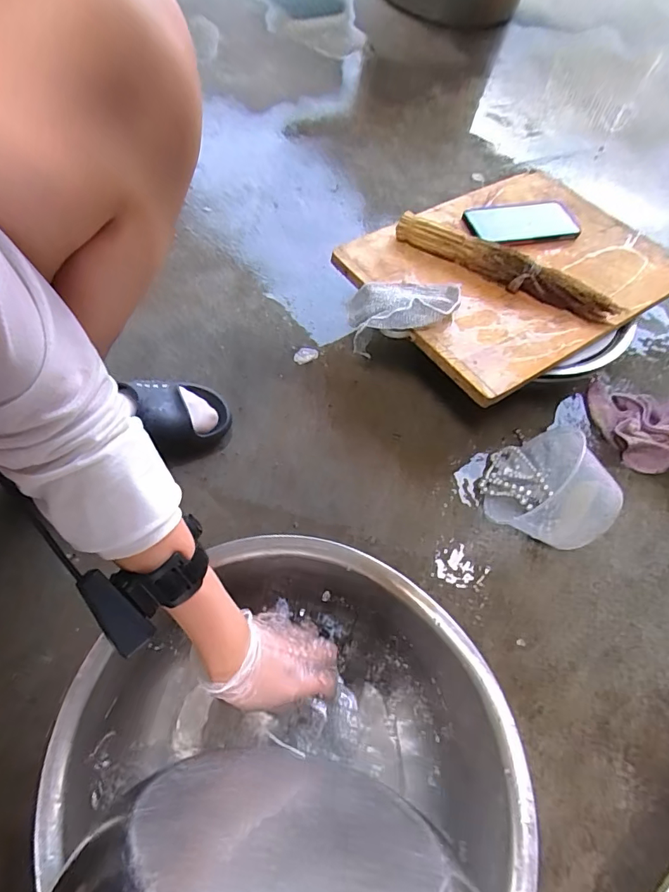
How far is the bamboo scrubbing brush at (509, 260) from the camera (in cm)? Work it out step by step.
Edges: (400, 219), (610, 316)
Real size parallel to the image plane ≈ 32.7 cm
Size in pixels = √((610 - 400)² + (316 - 219)²) = 231 px
Focal length ≈ 460 px
Depth = focal length · real size / size in pixels = 460 · 32.7 / 231 = 65.1 cm
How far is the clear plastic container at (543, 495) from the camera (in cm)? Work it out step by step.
Edges: (510, 446), (580, 549)
Real size parallel to the image plane ≈ 15.5 cm
Size in pixels = √((580 - 510)² + (549 - 446)²) = 125 px
Depth = focal length · real size / size in pixels = 460 · 15.5 / 125 = 57.0 cm
